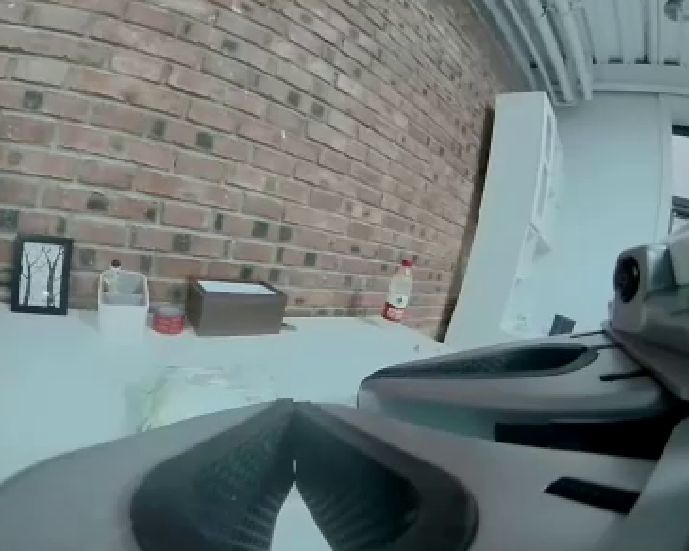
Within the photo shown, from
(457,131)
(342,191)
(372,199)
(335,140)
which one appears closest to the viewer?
(335,140)

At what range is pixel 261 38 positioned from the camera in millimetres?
535

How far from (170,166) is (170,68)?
212mm

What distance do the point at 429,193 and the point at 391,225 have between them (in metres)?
0.263

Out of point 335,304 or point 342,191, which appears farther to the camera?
point 335,304

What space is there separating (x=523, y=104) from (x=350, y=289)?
127.0cm

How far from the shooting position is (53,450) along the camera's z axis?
0.169 metres

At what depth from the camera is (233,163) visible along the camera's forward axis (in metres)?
0.583

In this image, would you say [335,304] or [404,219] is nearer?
[335,304]

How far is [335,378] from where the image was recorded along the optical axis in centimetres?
52.5

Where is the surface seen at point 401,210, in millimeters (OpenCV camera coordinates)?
(210, -236, 1035)

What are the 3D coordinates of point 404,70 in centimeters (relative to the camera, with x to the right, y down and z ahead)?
(23.9, -71.8, 88.4)

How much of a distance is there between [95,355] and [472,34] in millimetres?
1912

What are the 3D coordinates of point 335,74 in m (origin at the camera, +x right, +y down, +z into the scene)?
(-0.008, -0.564, 0.700)

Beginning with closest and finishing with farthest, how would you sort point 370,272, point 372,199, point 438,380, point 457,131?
1. point 438,380
2. point 372,199
3. point 370,272
4. point 457,131

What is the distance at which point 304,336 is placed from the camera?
679 millimetres

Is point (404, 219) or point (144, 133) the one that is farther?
point (404, 219)

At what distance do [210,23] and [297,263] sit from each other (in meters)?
0.637

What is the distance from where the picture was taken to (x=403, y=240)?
3.563 feet

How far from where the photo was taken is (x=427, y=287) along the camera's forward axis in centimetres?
130.8

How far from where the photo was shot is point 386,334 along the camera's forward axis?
0.857m

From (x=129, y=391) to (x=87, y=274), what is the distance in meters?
0.304

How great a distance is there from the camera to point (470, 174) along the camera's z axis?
1.353 metres
